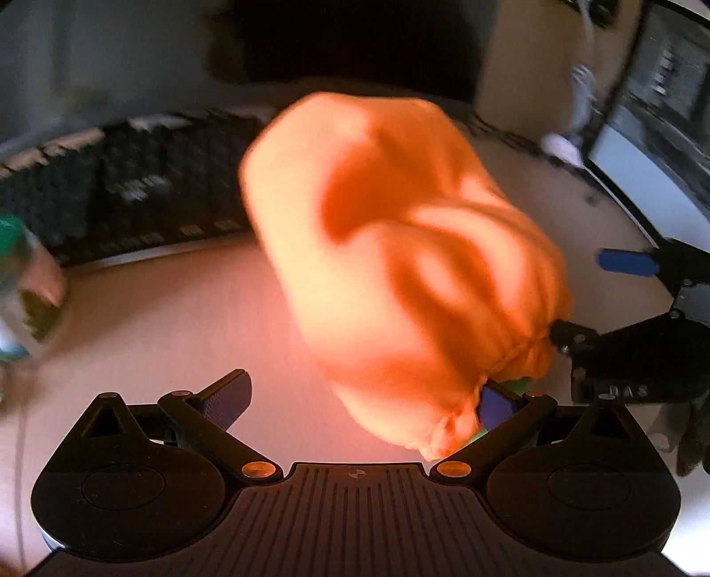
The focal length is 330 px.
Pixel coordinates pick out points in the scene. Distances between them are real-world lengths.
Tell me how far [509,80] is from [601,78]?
226 millimetres

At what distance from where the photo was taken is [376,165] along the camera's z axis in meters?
0.173

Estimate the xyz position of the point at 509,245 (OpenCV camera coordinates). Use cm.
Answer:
(7.8, -2.6, 15.4)

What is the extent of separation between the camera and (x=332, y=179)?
0.158 meters

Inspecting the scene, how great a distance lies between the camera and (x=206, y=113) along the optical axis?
24.7cm

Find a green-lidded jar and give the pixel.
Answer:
[17, 266]

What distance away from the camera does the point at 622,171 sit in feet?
1.266

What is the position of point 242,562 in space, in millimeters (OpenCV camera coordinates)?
(-17, 40, 36)

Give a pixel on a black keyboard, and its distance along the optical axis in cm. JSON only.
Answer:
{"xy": [132, 191], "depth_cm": 20.8}

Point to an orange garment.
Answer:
(399, 266)

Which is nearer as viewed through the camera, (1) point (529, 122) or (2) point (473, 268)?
(2) point (473, 268)

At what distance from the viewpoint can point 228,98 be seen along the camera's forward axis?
0.221 metres

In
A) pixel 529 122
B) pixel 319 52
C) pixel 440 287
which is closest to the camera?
pixel 440 287

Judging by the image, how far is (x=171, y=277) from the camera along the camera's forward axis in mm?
206

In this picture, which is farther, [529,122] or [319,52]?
[529,122]

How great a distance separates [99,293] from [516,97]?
62.6cm

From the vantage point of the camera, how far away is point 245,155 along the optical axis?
0.245 metres

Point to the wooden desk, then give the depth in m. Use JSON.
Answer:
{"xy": [155, 333], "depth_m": 0.179}

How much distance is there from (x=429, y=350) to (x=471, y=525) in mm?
92

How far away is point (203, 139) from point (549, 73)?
556 mm

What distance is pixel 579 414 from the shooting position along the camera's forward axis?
0.257 ft
